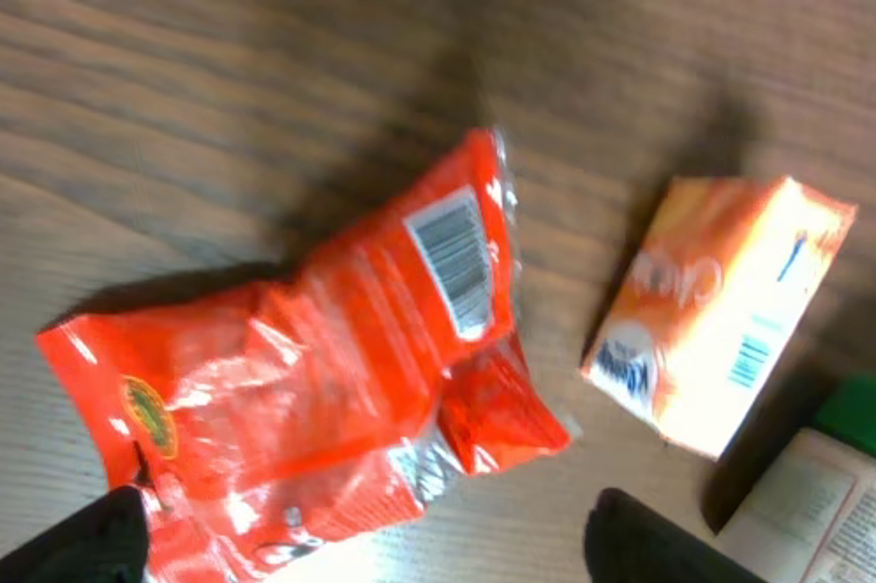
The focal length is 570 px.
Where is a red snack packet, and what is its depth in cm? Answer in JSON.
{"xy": [293, 404], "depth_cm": 16.0}
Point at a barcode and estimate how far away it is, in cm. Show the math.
Pixel: (446, 228)
Edge pixels: (436, 202), (490, 317)
Size in the image = √((490 - 436)² + (317 - 202)²) = 127 px
Real size ≈ 3.5 cm
Depth = focal length × real size / size in the image = 570 × 3.5 / 127 = 15.7 cm
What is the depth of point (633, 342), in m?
0.176
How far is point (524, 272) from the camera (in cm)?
19.4
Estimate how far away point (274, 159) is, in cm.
17.9
